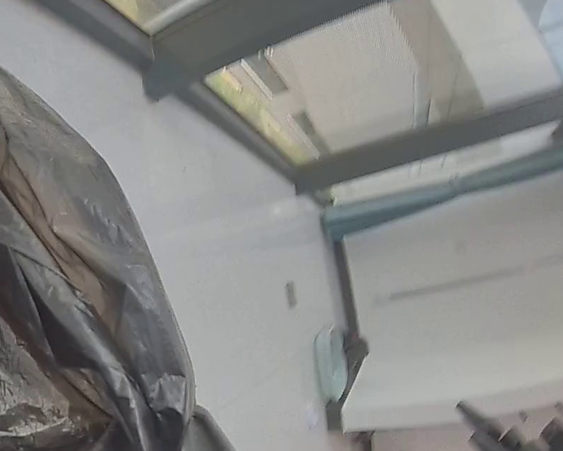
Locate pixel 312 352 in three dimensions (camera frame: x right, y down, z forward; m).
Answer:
(0.175, 0.629, 1.854)

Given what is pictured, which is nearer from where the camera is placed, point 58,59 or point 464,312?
point 58,59

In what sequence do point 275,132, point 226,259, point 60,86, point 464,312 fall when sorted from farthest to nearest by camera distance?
1. point 464,312
2. point 275,132
3. point 226,259
4. point 60,86

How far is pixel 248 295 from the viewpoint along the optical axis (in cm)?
123.0

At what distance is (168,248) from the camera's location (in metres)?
0.83

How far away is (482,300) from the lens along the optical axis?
2723mm

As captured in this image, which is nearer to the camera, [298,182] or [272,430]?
[272,430]

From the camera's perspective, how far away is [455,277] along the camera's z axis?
277.5cm

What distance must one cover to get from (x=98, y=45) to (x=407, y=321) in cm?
272.6

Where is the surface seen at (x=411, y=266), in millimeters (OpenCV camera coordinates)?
(1003, 305, 2901)

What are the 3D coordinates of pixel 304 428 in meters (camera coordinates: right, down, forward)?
(0.143, 0.876, 1.540)

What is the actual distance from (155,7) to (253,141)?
79.4 cm

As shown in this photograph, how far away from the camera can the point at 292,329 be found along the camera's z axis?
1600 mm

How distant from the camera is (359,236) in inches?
120.68

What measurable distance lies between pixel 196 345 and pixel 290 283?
88.9cm

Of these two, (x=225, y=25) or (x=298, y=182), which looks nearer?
(x=225, y=25)

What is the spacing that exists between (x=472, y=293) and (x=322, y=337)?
4.651 ft

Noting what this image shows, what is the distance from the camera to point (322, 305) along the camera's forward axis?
2.27 metres

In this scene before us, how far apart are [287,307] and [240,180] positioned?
1.916ft

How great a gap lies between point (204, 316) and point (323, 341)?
1.15m

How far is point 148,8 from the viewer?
0.79 metres

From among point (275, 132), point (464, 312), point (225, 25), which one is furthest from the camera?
point (464, 312)

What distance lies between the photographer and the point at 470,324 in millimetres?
2703
